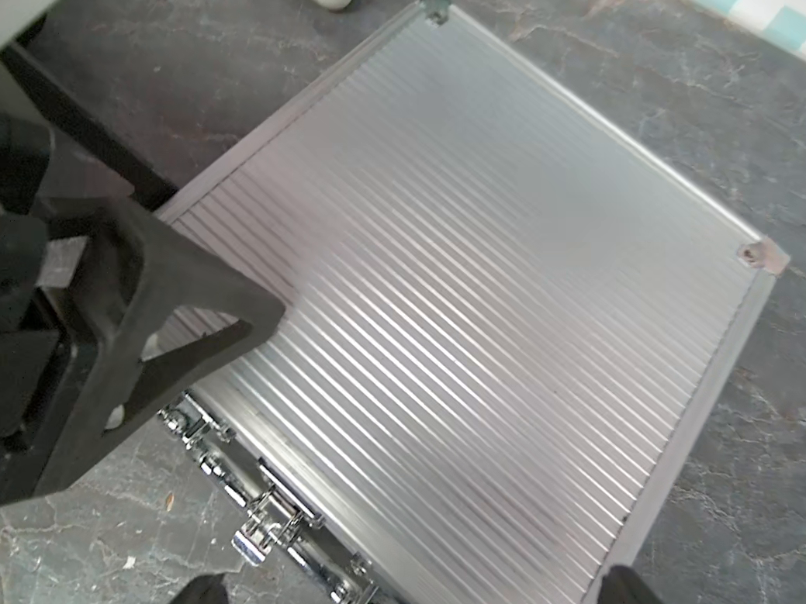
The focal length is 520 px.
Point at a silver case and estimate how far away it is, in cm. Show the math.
Pixel: (523, 288)
Edges: (222, 157), (668, 489)
Size in the image = √((668 - 222)² + (489 - 157)²) = 556 px
Actual size ≈ 21.1 cm
Depth = focal length × actual size / size in the image = 520 × 21.1 / 556 = 19.7 cm
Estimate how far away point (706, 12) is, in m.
0.387
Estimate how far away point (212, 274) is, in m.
0.136
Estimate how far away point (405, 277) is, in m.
0.207
